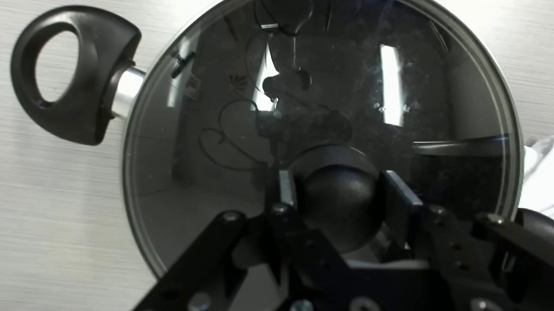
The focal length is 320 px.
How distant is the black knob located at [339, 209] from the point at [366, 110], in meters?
It comes to 0.073 meters.
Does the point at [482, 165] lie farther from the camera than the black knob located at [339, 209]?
yes
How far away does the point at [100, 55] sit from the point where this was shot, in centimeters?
Close to 18.5 centimeters.
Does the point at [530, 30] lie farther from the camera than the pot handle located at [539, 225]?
yes
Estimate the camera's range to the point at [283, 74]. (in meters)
Looks like 0.195 meters.
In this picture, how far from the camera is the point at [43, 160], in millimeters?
It's about 297 millimeters away.
